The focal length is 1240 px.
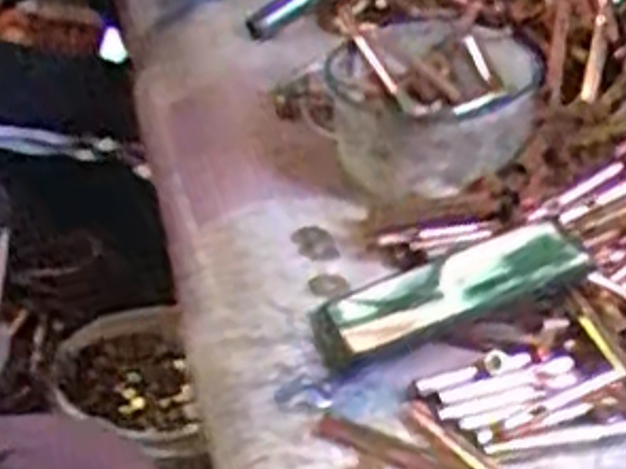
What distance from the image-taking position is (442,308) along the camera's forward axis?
0.725 m

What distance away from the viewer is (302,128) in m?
1.004

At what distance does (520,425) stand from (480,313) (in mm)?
91

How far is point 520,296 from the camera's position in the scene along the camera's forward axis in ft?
2.379

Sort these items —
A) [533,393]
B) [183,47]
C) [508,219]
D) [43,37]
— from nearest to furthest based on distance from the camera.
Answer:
[533,393] → [508,219] → [183,47] → [43,37]

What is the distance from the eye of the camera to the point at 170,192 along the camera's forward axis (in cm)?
94.2

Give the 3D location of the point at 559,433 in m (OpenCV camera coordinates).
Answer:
(0.132, 0.107, 0.652)

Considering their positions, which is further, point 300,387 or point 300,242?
point 300,242

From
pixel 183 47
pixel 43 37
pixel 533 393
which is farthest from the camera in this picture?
pixel 43 37

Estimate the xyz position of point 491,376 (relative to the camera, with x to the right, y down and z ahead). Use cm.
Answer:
(9.9, 8.0, 68.4)

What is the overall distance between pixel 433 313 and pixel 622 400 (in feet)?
0.402

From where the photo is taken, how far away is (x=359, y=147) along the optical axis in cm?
85.8

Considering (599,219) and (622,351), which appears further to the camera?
(599,219)

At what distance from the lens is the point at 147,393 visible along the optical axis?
51.63 inches

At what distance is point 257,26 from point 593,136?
352 millimetres

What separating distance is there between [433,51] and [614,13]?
156 millimetres

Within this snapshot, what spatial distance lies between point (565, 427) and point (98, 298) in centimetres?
89.5

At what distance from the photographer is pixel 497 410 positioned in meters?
0.662

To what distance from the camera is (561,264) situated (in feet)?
2.380

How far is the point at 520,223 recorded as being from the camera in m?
0.778

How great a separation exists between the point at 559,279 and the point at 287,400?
177 mm

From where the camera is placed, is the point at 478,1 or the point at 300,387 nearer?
the point at 300,387

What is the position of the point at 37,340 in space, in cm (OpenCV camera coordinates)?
(-30.5, 11.9, 142.2)
